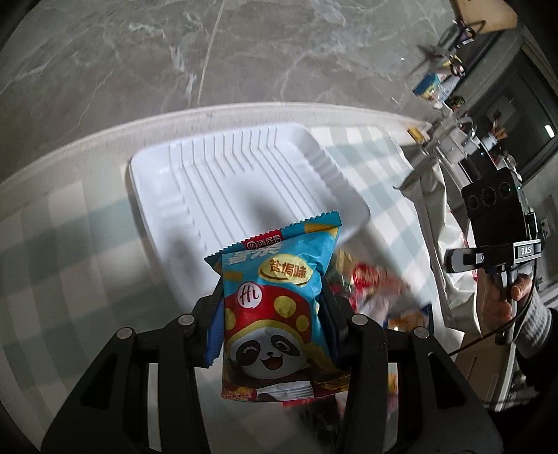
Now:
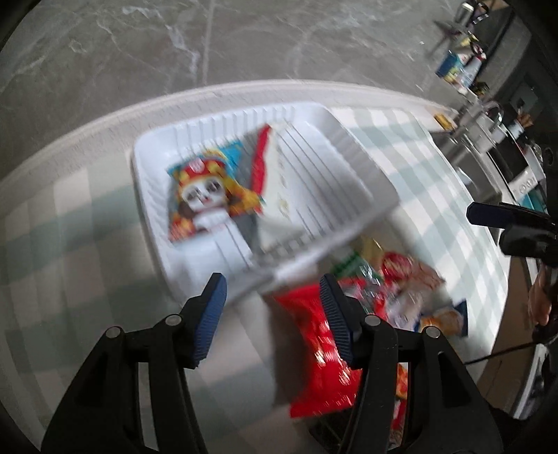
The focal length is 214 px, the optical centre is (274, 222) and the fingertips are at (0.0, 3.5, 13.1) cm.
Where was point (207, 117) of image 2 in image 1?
[198, 137]
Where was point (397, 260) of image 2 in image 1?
[366, 269]
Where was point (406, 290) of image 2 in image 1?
[375, 295]
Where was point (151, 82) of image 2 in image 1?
[149, 100]
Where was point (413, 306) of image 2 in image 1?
[381, 309]
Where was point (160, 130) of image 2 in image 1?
[155, 148]
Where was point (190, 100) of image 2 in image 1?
[184, 119]
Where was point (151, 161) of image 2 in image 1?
[146, 176]
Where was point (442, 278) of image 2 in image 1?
[407, 284]
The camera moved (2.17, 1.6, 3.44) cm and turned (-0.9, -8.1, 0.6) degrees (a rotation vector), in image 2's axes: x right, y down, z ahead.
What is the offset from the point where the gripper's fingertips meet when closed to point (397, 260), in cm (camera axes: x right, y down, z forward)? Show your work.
In image 1: (366, 269)
Lens distortion: too large to triangulate
Depth by eye ≈ 23.9 cm
Right of the camera ≈ 15.8 cm
Down from the camera ≈ 4.8 cm
Offset = (right, down, depth) - fingertips = (15.8, 4.8, 23.9) - (0.0, 3.5, 13.1) = (15.8, 1.3, 10.8) cm
Between the fingers? no
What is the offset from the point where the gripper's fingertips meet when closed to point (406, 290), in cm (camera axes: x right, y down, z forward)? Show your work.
In image 1: (375, 295)
Lens distortion: too large to triangulate
Depth by eye ≈ 21.6 cm
Right of the camera ≈ 16.2 cm
Down from the camera ≈ 8.3 cm
Offset = (right, down, depth) - fingertips = (16.2, 8.3, 21.6) - (0.0, 3.5, 13.1) = (16.2, 4.8, 8.5) cm
Between the fingers? no
